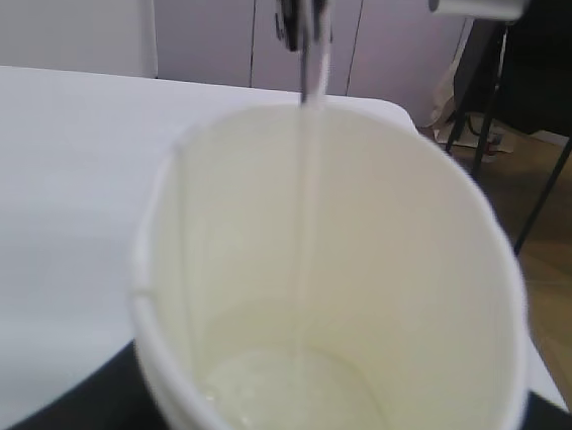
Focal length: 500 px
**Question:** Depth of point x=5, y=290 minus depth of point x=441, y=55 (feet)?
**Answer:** -5.1 ft

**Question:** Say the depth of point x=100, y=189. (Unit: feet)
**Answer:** 1.0 ft

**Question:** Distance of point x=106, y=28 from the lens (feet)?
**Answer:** 4.1 ft

